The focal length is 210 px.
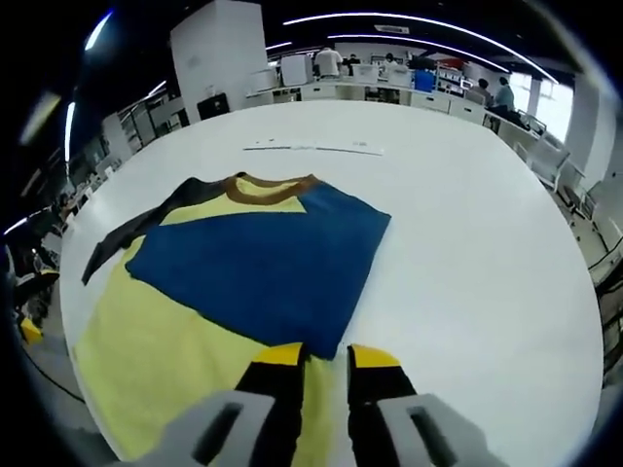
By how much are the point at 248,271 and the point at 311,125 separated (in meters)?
0.447

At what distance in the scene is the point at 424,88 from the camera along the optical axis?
1396mm

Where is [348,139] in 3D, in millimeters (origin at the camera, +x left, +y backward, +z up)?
(-53, -369, 223)

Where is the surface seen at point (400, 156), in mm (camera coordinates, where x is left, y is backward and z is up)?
(-137, -312, 164)

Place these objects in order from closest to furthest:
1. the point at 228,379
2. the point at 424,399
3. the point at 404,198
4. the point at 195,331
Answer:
the point at 424,399
the point at 228,379
the point at 195,331
the point at 404,198

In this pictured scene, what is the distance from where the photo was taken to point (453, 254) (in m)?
0.172

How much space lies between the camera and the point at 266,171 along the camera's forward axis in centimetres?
30.6

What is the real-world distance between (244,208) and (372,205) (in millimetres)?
151

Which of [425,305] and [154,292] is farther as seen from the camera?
[154,292]

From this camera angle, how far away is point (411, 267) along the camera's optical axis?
16.8 centimetres

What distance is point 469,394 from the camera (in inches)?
3.55

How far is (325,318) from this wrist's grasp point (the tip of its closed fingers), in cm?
1.5

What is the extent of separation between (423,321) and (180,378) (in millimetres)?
198

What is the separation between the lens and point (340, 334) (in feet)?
0.428

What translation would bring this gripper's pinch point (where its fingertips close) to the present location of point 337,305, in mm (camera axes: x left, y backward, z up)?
(0, -16, 15)

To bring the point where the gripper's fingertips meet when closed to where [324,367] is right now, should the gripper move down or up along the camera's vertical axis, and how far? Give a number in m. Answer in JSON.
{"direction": "down", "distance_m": 0.022}

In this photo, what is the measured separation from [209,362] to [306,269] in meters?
0.110

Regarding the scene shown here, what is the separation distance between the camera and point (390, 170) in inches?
10.97

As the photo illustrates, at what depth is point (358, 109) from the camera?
0.581 m

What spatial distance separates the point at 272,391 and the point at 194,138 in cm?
90.1

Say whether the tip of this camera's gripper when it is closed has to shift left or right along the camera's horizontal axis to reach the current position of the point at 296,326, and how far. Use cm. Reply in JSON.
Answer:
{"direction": "left", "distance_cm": 2.9}

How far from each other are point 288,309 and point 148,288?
0.572 feet

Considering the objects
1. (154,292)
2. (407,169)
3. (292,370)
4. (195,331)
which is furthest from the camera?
(407,169)

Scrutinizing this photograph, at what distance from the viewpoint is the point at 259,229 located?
0.663 feet

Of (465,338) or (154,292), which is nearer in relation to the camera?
(465,338)

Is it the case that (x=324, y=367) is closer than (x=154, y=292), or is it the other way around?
(x=324, y=367)

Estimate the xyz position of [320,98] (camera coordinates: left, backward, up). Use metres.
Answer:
(0.012, -1.741, 1.603)
